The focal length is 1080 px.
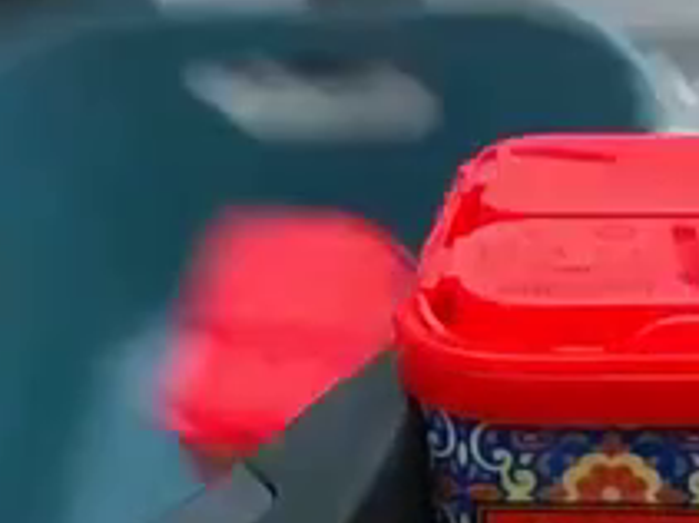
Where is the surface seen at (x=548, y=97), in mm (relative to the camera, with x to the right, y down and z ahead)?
(56, -46, 294)

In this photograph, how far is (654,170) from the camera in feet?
0.323

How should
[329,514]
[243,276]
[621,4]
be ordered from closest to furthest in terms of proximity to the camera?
1. [329,514]
2. [243,276]
3. [621,4]

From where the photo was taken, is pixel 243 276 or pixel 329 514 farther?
pixel 243 276

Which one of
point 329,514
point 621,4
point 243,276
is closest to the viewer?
point 329,514

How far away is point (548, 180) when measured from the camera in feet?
0.324

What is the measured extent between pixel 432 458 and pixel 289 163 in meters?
0.262

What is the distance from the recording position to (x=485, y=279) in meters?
0.081

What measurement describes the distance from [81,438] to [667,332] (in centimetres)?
30.6

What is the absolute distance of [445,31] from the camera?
0.294 metres

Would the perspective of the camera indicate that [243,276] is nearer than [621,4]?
Yes

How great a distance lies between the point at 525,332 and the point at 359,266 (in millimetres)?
205

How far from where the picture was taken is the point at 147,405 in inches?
14.34

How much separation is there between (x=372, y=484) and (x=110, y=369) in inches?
12.30

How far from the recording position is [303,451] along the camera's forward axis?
0.253 ft

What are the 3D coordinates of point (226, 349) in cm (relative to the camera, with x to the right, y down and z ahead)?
(-2.8, 2.1, 27.3)

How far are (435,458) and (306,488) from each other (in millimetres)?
13

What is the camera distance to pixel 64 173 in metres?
0.334

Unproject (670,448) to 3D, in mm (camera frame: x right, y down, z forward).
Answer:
(23, 13, 74)

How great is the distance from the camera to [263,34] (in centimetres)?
30.6

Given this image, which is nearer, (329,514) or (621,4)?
(329,514)

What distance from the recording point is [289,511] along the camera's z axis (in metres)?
0.069

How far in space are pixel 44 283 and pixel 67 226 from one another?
0.018 metres
